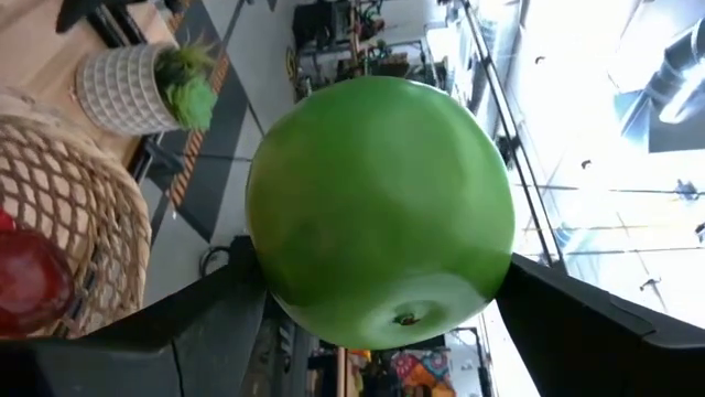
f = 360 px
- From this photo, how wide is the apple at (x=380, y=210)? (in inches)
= 2.6
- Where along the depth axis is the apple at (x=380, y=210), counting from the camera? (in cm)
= 7.7
